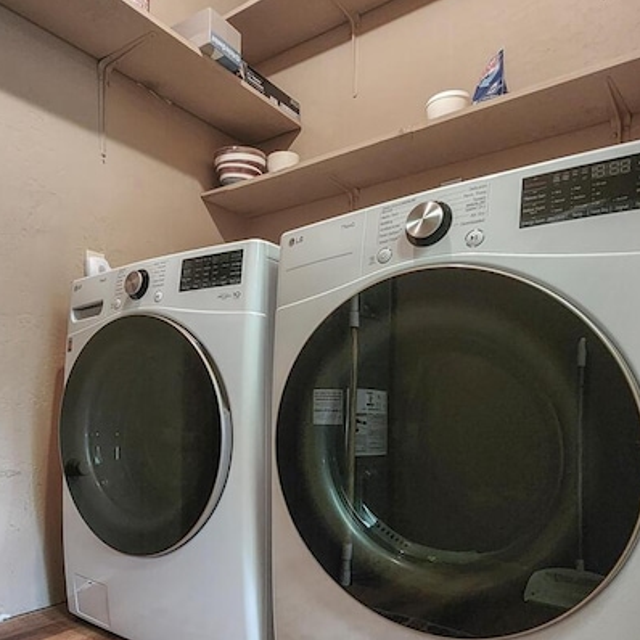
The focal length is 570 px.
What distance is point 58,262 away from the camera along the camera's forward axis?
156cm

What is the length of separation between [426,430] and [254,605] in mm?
489

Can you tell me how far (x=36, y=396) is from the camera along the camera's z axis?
1458mm

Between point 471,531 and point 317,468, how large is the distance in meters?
0.26

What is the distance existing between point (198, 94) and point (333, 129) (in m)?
0.49

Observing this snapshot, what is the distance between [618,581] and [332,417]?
1.49 feet

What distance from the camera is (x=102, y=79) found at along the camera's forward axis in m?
1.77

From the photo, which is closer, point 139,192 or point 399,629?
point 399,629

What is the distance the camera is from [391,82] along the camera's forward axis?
1.98 meters

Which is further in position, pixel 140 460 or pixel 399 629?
pixel 140 460

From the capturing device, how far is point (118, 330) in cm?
130

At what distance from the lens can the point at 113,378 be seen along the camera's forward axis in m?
1.31

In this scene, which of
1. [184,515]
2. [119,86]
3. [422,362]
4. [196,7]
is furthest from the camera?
[196,7]

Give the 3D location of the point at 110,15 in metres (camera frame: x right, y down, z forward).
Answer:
(-0.57, -0.82, 1.57)

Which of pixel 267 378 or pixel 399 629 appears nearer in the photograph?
pixel 399 629

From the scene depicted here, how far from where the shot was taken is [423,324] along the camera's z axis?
2.90ft

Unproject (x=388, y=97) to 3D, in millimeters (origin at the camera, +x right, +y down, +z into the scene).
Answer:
(219, -730, 1982)

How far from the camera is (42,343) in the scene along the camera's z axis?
1.49 metres

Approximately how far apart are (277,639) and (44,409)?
0.90 m

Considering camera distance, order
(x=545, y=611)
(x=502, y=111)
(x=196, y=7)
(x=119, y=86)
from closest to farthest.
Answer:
1. (x=545, y=611)
2. (x=502, y=111)
3. (x=119, y=86)
4. (x=196, y=7)

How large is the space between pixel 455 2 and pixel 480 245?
1.36 m

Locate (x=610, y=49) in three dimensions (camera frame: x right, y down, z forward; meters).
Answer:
(0.75, -0.69, 1.61)

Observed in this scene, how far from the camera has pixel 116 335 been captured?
4.27ft
